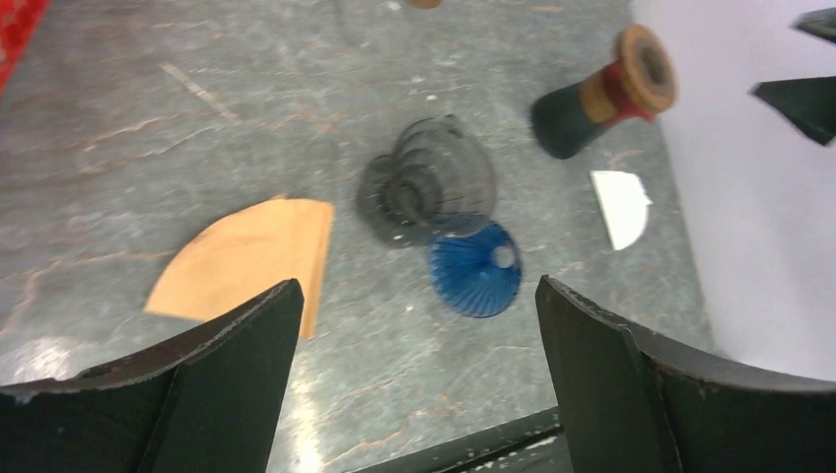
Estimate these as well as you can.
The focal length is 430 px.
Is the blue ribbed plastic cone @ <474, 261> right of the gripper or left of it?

right

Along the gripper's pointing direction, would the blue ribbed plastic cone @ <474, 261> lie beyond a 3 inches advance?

yes

